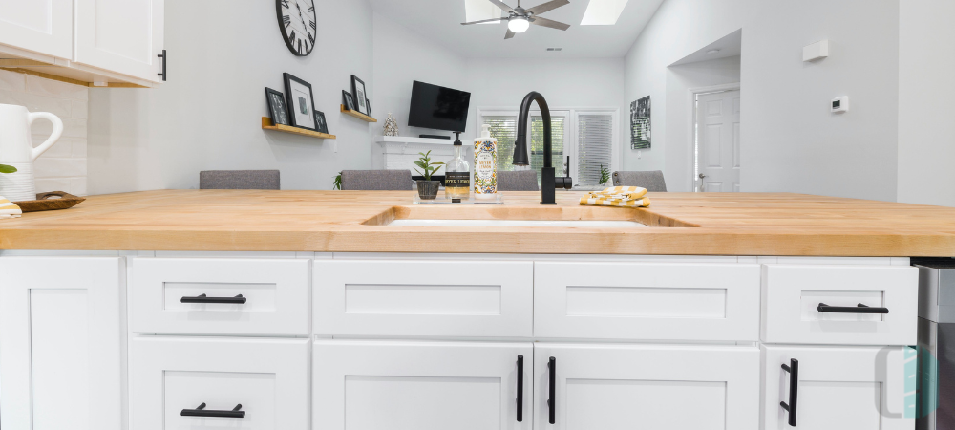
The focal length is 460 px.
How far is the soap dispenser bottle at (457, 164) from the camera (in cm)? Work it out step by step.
Edges: (457, 131), (457, 202)
True span ≈ 20.3 cm
Span in pixels = 202 - 131 = 71 px
Distance = focal length * true span / span in pixels = 460 * 20.3 / 71 = 131.5 cm
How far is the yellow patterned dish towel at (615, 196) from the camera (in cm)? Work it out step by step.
Edges: (579, 200), (650, 200)
True span ≈ 18.3 cm
Span in pixels = 650 - 579 = 71 px
Distance = focal length * true span / span in pixels = 460 * 18.3 / 71 = 118.6 cm
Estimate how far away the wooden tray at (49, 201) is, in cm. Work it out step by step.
Edges: (14, 203), (84, 197)
True span ≈ 15.6 cm
Span in pixels = sqrt((84 - 14)^2 + (203 - 197)^2) = 70 px
Distance = focal length * true span / span in pixels = 460 * 15.6 / 70 = 102.5 cm
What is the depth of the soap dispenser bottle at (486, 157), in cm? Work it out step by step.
Edges: (485, 124), (485, 199)
True span ≈ 21.2 cm
Span in pixels = 199 - 124 = 75 px
Distance = focal length * true span / span in pixels = 460 * 21.2 / 75 = 130.0 cm
